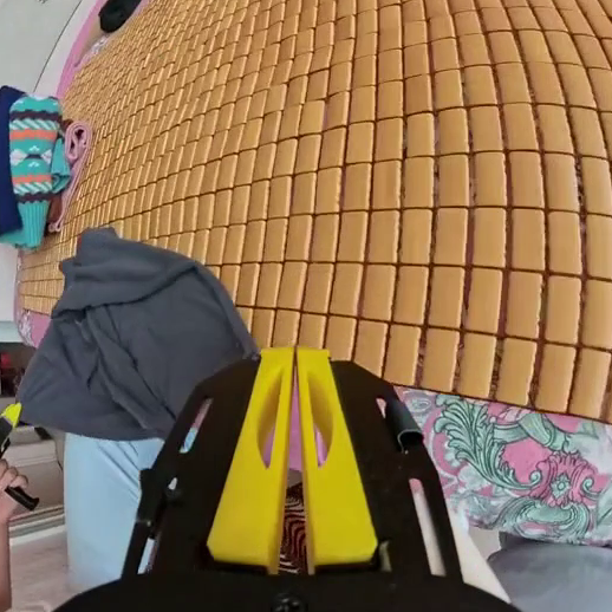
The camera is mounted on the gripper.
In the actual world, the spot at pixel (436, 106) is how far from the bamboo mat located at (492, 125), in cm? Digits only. 4.2
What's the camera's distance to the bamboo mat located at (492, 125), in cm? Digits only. 18.0
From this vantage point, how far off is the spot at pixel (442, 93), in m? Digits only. 0.200
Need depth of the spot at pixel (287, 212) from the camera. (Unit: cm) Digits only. 26.0
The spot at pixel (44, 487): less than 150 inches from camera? Yes
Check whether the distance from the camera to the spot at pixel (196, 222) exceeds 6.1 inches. Yes
